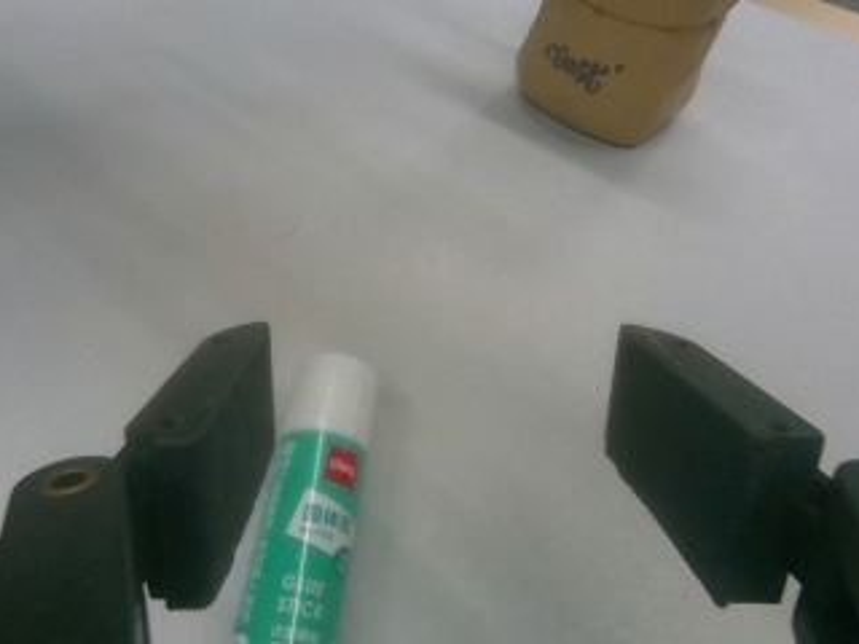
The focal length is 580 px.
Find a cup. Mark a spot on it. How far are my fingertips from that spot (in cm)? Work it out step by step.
Where the fingertips would meet: pixel (433, 367), depth: about 11.2 cm
Cup: pixel (624, 55), depth: about 24.3 cm
Ahead = object depth - fingertip depth = 24.3 - 11.2 = 13.1 cm
Right of the fingertips: about 9.1 cm
Down from the fingertips: about -12.1 cm
Distance = sqrt(ahead^2 + right^2 + down^2) = sqrt(13.1^2 + 9.1^2 + (-12.1)^2) = 20.0 cm
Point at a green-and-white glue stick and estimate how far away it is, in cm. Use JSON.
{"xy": [310, 524], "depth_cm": 14.3}
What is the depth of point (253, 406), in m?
0.09
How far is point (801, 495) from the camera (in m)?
0.07
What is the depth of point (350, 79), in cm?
31.0
